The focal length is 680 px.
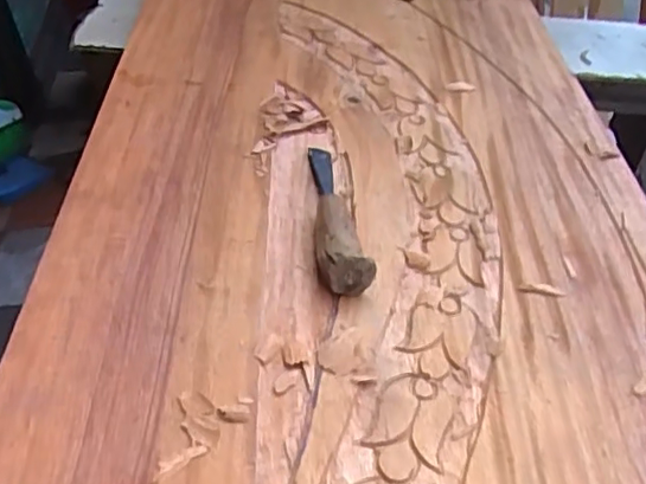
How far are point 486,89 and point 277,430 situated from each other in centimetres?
55.3

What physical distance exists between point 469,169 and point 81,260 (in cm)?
40.5

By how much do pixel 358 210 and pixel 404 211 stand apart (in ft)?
0.152

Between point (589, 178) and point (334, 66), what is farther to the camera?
point (334, 66)

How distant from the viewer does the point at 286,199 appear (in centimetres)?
65.7

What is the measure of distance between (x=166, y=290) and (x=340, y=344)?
14.9cm

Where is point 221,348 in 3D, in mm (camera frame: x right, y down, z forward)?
(-78, 81, 522)

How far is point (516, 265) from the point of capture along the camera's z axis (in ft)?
2.054

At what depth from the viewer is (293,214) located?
2.112 ft

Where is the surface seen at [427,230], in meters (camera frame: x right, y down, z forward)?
(0.100, -0.011, 0.651)

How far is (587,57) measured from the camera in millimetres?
1009

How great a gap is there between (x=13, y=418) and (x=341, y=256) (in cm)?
26.4

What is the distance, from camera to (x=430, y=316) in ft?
1.874

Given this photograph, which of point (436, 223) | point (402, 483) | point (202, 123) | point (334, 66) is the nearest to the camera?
point (402, 483)

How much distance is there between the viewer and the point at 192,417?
1.559ft

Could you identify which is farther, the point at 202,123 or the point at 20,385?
the point at 202,123

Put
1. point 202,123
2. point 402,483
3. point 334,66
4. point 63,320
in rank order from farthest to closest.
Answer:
point 334,66 > point 202,123 > point 63,320 > point 402,483

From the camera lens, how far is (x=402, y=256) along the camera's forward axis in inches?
24.39

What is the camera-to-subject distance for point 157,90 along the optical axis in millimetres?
768

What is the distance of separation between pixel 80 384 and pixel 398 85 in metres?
0.533

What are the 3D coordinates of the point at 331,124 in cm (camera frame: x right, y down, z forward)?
(0.9, -13.1, 75.3)

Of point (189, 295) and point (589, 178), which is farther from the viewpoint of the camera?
point (589, 178)

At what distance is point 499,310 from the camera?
0.585 meters
